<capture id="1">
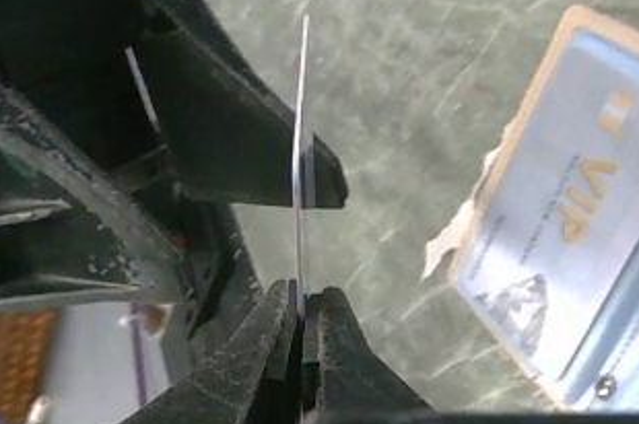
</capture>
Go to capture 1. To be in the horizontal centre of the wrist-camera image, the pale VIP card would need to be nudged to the left.
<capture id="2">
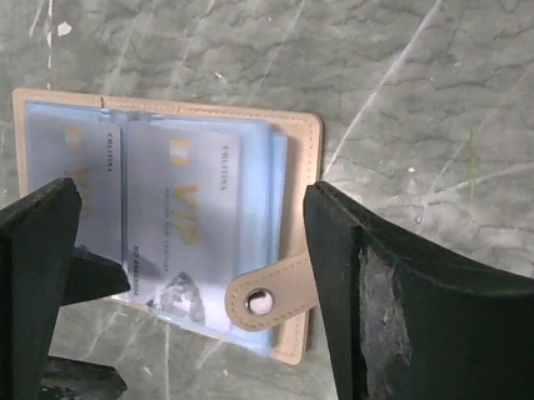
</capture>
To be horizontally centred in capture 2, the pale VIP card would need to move right.
